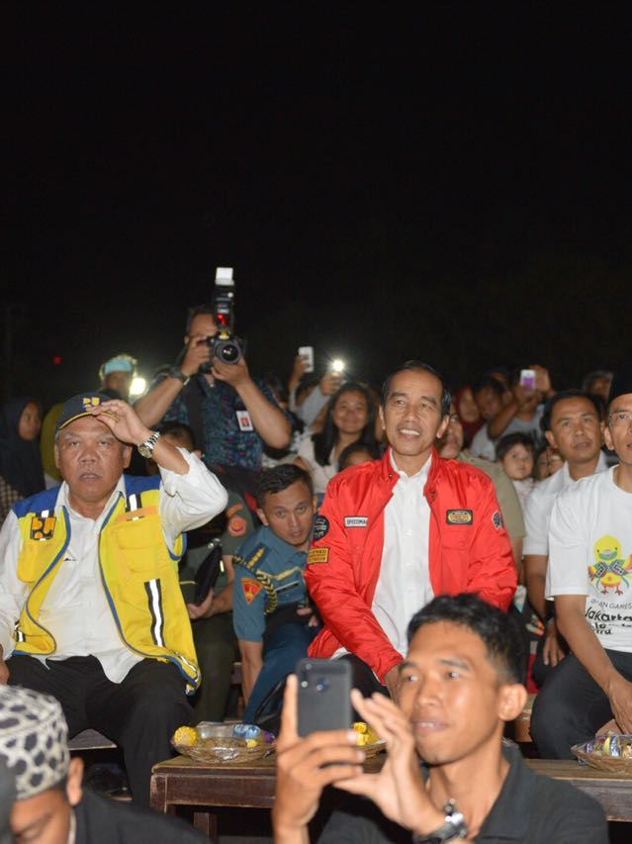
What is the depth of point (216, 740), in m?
4.004
